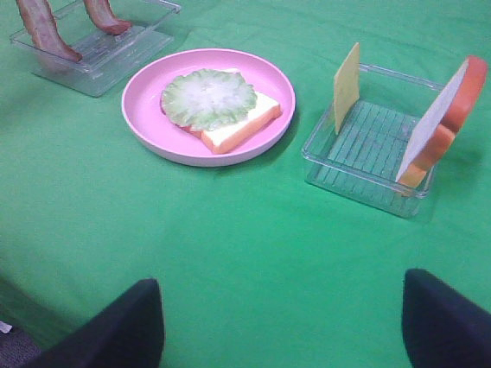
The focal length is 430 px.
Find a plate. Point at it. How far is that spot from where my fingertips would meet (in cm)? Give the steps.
Where the fingertips would meet: pixel (277, 303), depth ≈ 12.0 cm
Plate: pixel (177, 146), depth ≈ 49.6 cm
Forward = object depth − fingertip depth = 49.6 − 12.0 = 37.6 cm
Right of the fingertips ≈ -11.4 cm
Down from the fingertips ≈ -8.3 cm
Total distance = √(forward² + right² + down²) = √(37.6² + (-11.4)² + (-8.3)²) = 40.2 cm
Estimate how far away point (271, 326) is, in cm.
36.8
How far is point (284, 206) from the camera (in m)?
0.45
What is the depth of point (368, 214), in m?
0.45
